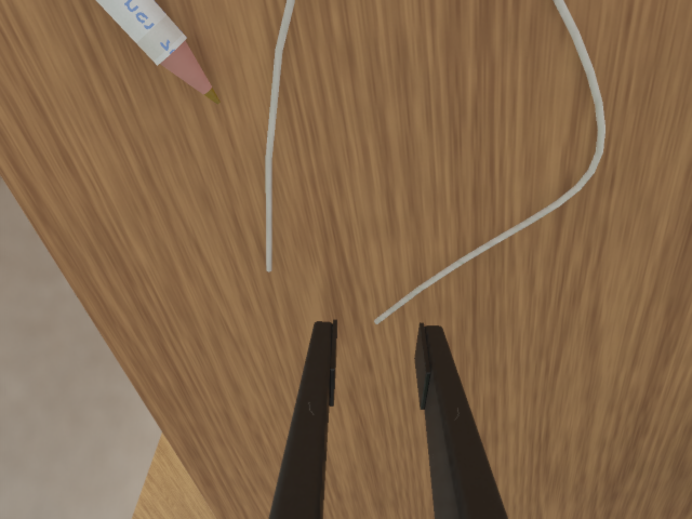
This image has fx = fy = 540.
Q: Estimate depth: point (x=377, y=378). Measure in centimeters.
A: 33.7 centimeters.
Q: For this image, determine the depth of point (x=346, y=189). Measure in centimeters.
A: 25.2 centimeters.
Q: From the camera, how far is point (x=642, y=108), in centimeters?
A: 22.2 centimeters.
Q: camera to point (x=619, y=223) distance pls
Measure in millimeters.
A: 257 millimeters.
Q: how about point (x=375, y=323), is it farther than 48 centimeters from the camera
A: No.
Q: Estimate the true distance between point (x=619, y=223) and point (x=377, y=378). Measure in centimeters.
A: 16.4 centimeters.
